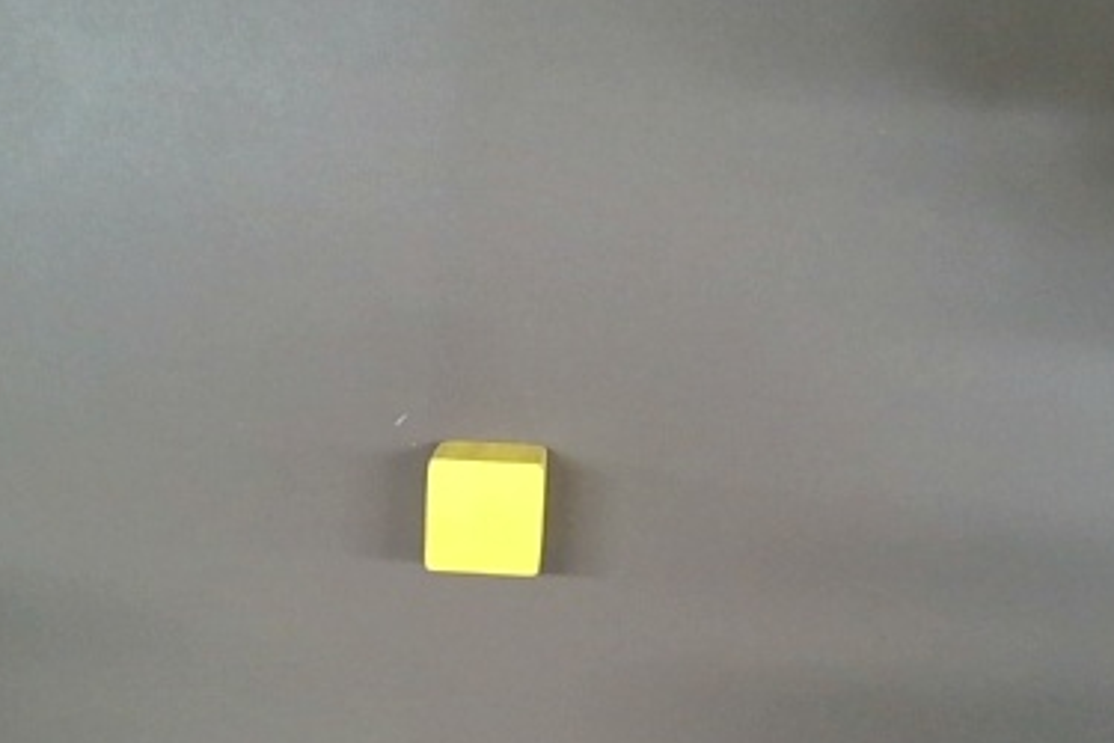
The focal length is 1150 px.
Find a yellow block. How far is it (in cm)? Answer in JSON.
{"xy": [485, 500], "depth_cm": 48.6}
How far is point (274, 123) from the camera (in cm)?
50.7
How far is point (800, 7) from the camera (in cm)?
49.0
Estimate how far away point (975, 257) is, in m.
0.51
